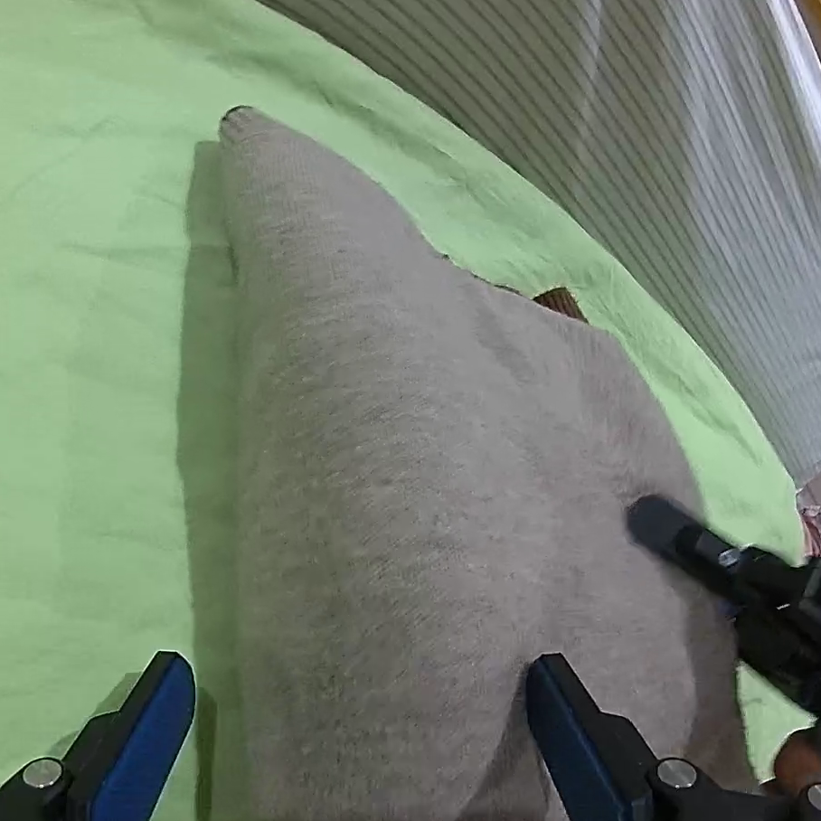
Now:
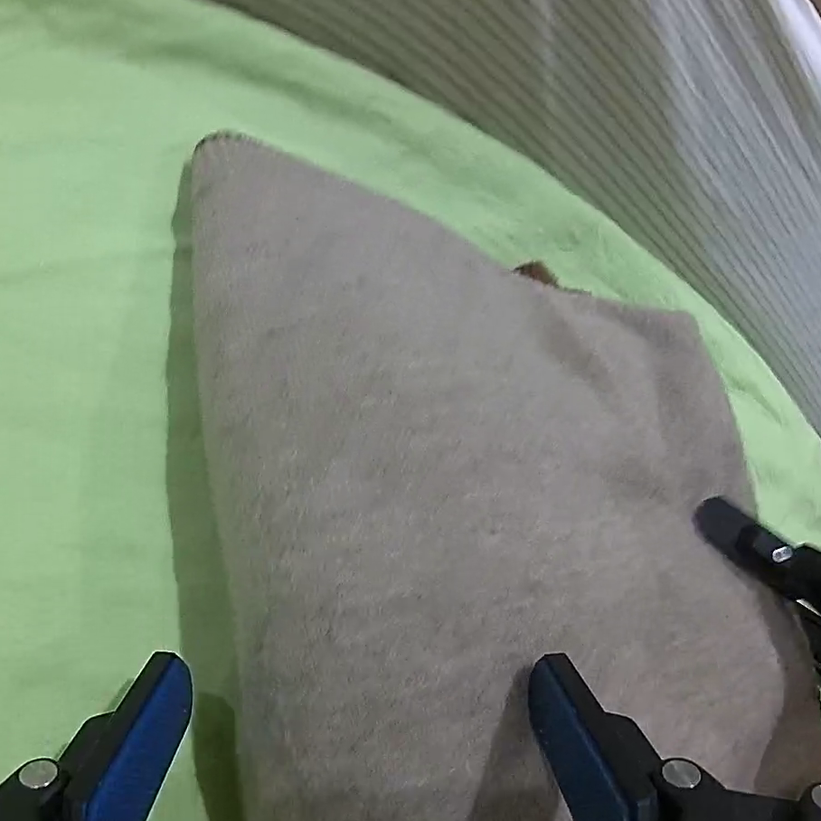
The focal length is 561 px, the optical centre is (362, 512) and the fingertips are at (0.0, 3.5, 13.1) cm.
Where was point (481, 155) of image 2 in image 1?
[520, 198]
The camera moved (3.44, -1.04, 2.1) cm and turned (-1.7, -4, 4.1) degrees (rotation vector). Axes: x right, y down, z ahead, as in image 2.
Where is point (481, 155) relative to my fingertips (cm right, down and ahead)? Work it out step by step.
Match in image 1: (520, 198)
Lens distortion: noticeable, but triangulation still works here
With the camera's turn undone = (520, 198) rotated by (1.7, 4, -4.1) degrees = (542, 156)
Parallax in x = 542 - 481 = 61 px
Pixels from centre = 542 - 362 = 180 px
Depth = (focal length · move right - pixels from centre · move ahead) / parallax = (561 · 3.44 - 180 · 2.1) / 61 = (1929.84 - 378) / 61 = 1551.84 / 61 = 25.4 cm
Right of the camera ≈ 6.5 cm
Down from the camera ≈ -19.4 cm
From the fingertips = (right, down, depth) - fingertips = (6.5, -19.4, 25.4) - (0.0, 3.5, 13.1) = (6.5, -22.9, 12.3) cm
Is that point where the fingertips would close? no
